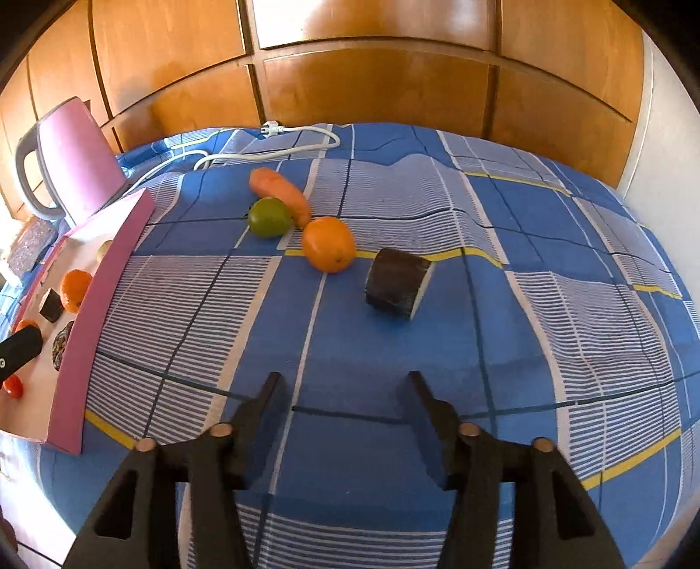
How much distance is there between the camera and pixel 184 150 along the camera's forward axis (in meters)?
0.390

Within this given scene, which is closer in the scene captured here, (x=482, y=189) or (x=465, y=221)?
(x=465, y=221)

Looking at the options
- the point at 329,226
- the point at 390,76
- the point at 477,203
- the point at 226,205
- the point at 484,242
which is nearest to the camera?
the point at 329,226

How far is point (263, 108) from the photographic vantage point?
360 millimetres

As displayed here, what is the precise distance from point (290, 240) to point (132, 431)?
174 millimetres

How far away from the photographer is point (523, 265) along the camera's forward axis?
0.552 feet

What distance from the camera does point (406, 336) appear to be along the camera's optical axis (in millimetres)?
139

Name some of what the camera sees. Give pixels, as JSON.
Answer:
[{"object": "carrot", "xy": [280, 193]}]

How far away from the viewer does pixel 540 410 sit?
0.321ft

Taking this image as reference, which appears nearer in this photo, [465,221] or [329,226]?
[329,226]

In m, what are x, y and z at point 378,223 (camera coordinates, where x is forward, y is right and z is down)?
(0.204, 0.027, -0.065)

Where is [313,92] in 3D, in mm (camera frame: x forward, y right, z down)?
(335, -50, -348)

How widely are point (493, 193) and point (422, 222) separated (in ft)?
0.372

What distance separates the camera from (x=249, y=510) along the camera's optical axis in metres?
0.086

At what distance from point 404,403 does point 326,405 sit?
0.036m

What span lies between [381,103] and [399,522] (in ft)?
1.610

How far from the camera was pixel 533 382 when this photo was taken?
10.8 centimetres

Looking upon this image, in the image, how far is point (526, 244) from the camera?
0.184 metres
